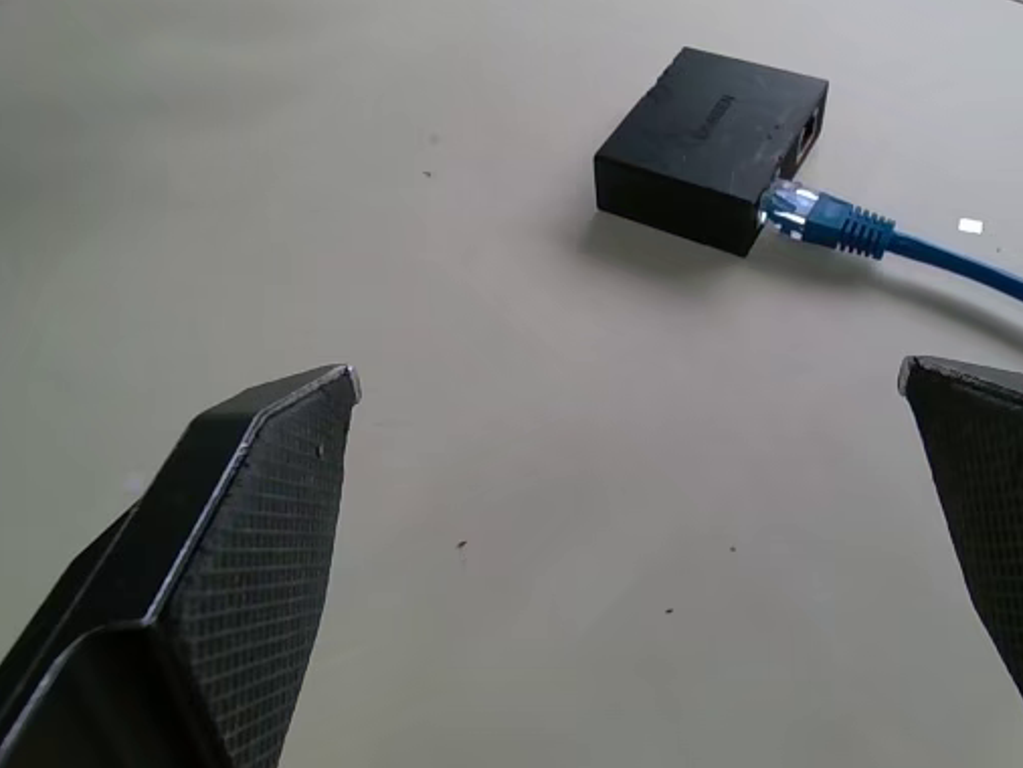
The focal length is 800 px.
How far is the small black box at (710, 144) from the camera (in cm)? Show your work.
True size ≈ 4.6 cm
Endpoints: (625, 117), (793, 171)
Apparent size = √((793 − 625)² + (171 − 117)²) = 176 px
Depth = focal length × true size ÷ apparent size = 800 × 4.6 ÷ 176 = 20.9 cm
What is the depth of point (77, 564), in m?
0.06
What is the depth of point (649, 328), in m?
0.19
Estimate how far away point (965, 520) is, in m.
0.09
